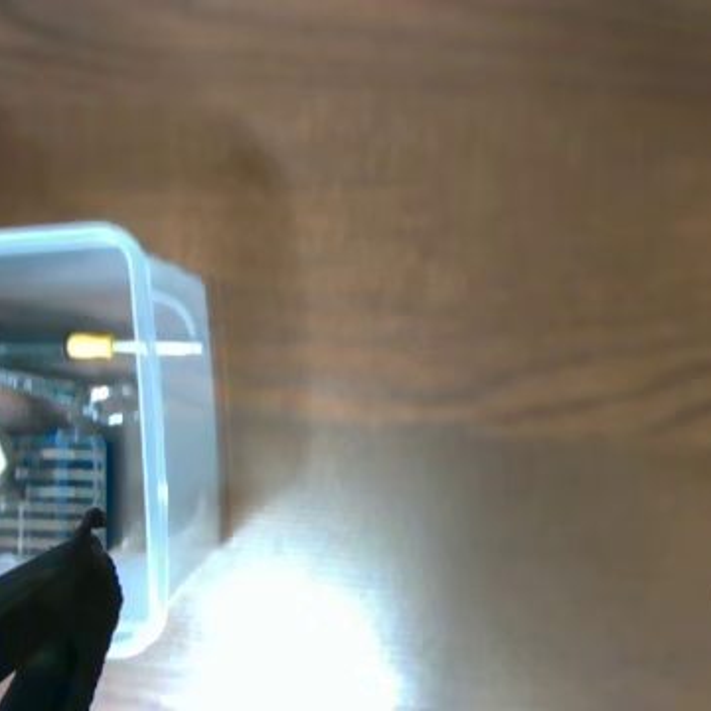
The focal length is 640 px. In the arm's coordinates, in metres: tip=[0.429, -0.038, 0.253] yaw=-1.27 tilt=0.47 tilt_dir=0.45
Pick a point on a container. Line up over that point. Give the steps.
Container: pixel (64, 275)
Spot straight below the gripper: (452, 431)
Gap right in the image ≈ -0.230 m
Gap up in the image ≈ 0.087 m
Image right, in the arm's axes = (cos(yaw), sin(yaw)) = (cos(-1.27), sin(-1.27)) = (0.296, -0.955)
Image up, in the arm's axes = (-sin(yaw), cos(yaw)) = (0.955, 0.296)
Move = gap right × image right + gap up × image up = -0.230 × (0.296, -0.955) + 0.087 × (0.955, 0.296) = (0.015, 0.245) m
Target = tip + move = (0.429, -0.038) + (0.015, 0.245) = (0.444, 0.207) m
Distance to move = √(0.015² + 0.245²) = 0.245 m
Lined up to begin with (within 0.02 m)? 0.245 ≥ 0.02, so no
